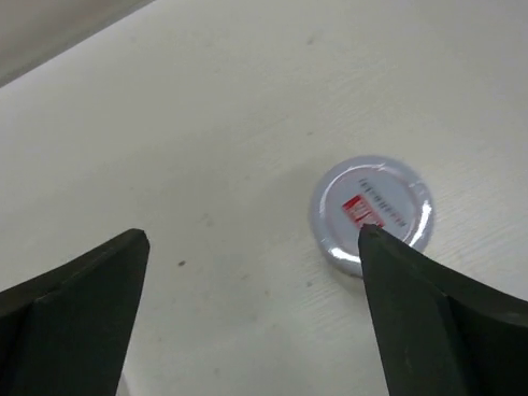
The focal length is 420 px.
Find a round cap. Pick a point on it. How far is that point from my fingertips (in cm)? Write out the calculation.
Where the fingertips would meet: pixel (252, 237), depth ~ 14.9 cm
Round cap: pixel (375, 189), depth ~ 21.3 cm
Ahead = object depth - fingertip depth = 21.3 - 14.9 = 6.4 cm
Right of the fingertips ~ 6.0 cm
Down from the fingertips ~ -1.5 cm
Straight-line distance = sqrt(ahead**2 + right**2 + down**2) = sqrt(6.4**2 + 6.0**2 + (-1.5)**2) = 8.9 cm
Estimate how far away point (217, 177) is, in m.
0.344
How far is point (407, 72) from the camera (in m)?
0.339
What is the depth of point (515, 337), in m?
0.057
